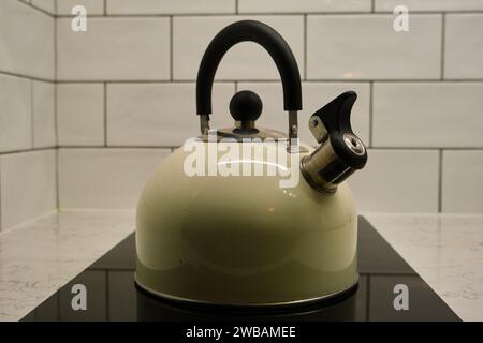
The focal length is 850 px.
Let's figure out how wide the whistling kettle @ (253,198) is. Tell me briefly.
For the whistling kettle @ (253,198), the width is 208 mm.

To grasp the kettle handle grip @ (269,47), what opening width is needed? Tell me briefly.
The kettle handle grip @ (269,47) measures 84 mm across.

the depth at the whistling kettle @ (253,198)? Tell me briefly.
Measured from the camera, the whistling kettle @ (253,198) is 673 mm away.

how long the kettle base rim @ (252,306) is? Tell me briefly.
The longest visible dimension of the kettle base rim @ (252,306) is 179 mm.

